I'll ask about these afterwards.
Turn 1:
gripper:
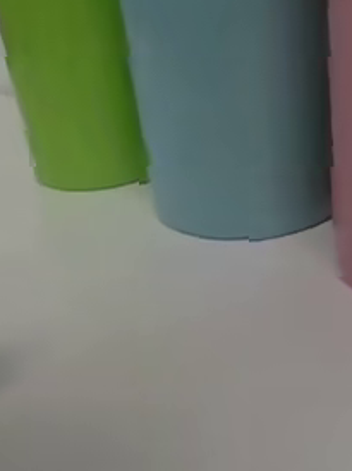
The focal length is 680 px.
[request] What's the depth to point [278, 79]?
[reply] It's about 430mm away.
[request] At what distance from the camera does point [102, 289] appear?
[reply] It's roughly 442mm from the lens.
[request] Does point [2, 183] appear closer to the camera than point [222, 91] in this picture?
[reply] No.
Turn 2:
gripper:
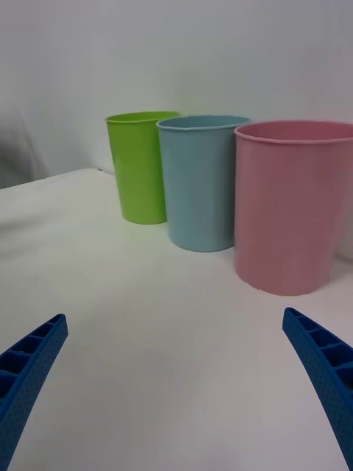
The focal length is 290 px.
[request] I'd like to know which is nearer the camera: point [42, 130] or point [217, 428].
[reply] Point [217, 428] is nearer.
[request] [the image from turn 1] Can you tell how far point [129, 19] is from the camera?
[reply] That's 459mm.
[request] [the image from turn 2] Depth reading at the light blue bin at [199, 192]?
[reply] Roughly 483mm from the viewpoint.
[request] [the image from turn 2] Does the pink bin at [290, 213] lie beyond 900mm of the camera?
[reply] No.
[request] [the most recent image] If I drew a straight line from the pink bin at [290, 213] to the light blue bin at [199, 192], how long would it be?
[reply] About 164mm apart.
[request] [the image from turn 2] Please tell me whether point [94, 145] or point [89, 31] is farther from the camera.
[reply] Looks like point [94, 145].
